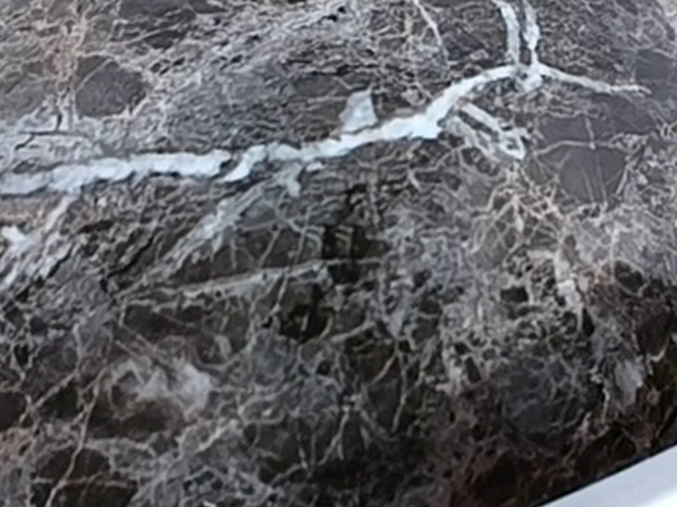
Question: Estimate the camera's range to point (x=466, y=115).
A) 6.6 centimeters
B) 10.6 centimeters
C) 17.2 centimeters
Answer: C

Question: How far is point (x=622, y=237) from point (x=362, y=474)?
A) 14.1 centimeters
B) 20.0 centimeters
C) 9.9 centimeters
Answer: C

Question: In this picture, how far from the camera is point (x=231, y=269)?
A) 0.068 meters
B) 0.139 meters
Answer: B

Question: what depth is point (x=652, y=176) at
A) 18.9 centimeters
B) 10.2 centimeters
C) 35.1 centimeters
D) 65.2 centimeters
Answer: A

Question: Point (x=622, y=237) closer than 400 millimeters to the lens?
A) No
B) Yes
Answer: B

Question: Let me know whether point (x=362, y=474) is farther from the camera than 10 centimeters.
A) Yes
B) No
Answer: A

